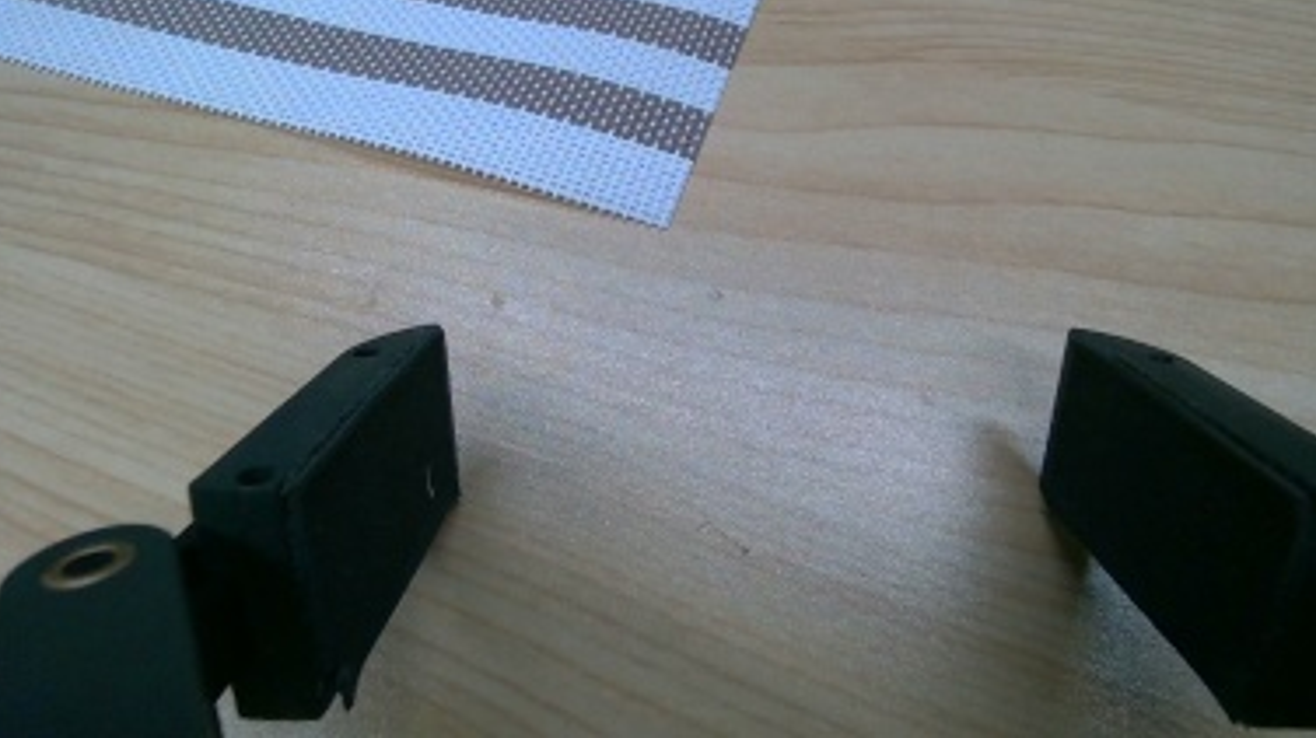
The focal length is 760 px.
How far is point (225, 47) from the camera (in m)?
0.142
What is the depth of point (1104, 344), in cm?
8.0
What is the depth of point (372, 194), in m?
0.125
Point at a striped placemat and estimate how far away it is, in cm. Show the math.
Pixel: (498, 36)
Edges: (19, 61), (733, 61)
Apparent span = 733 - 19 = 714 px
Physical span: about 13.2 cm
Distance from the camera = focal length * physical span / apparent span = 760 * 13.2 / 714 = 14.1 cm
